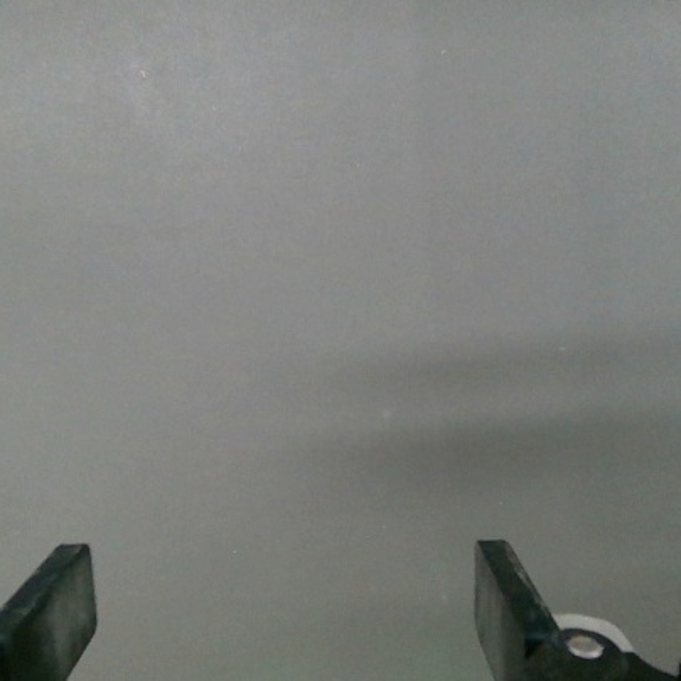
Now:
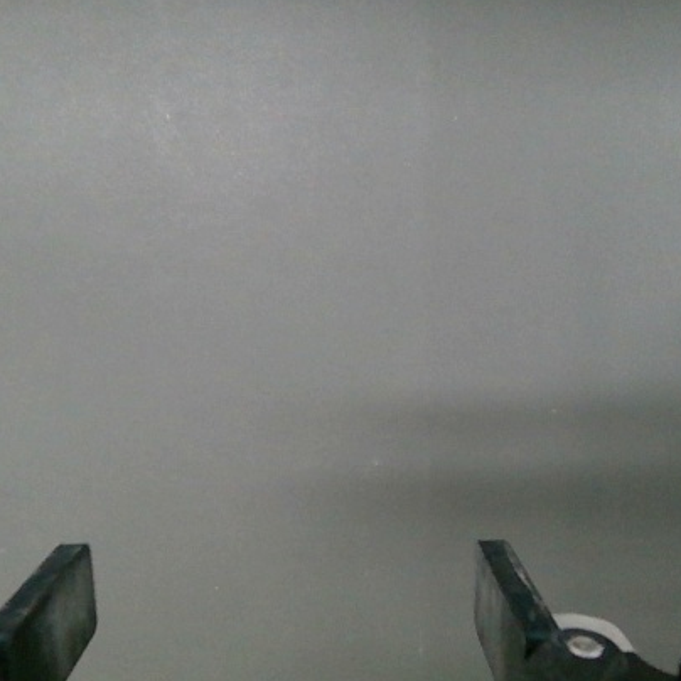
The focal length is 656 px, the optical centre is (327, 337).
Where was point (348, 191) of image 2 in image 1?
[336, 137]
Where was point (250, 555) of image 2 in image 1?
[265, 518]
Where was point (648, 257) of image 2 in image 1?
[650, 183]
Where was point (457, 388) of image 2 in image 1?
[463, 333]
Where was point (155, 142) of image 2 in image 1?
[132, 101]
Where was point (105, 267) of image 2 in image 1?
[92, 236]
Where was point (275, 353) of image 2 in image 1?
[274, 311]
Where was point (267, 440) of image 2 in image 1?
[273, 401]
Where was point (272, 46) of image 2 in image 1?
out of view
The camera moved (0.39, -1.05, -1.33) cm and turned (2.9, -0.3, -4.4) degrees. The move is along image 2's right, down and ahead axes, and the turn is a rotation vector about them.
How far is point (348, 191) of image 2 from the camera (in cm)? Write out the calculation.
In image 1: (336, 137)
Lens distortion: small
With the camera's turn undone = (336, 137) rotated by (-2.9, 0.3, 4.4) degrees = (353, 174)
Disparity in y = 174 - 191 = -17 px
Pixels from centre = 174 - 337 = -163 px
Depth = (focal length × move down - pixels from centre × move ahead) / disparity = (656 × (-1.05) - (-163) × (-1.33)) / (-17) = (-688.8 - 216.79) / (-17) = -905.59 / (-17) = 53.3 cm
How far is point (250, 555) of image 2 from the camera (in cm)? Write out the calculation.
In image 1: (265, 518)
Lens distortion: small
With the camera's turn undone = (265, 518) rotated by (-2.9, 0.3, 4.4) degrees = (252, 549)
Disparity in y = 549 - 555 = -6 px, too small to triangulate
Depth by eye ≈ 57.5 cm
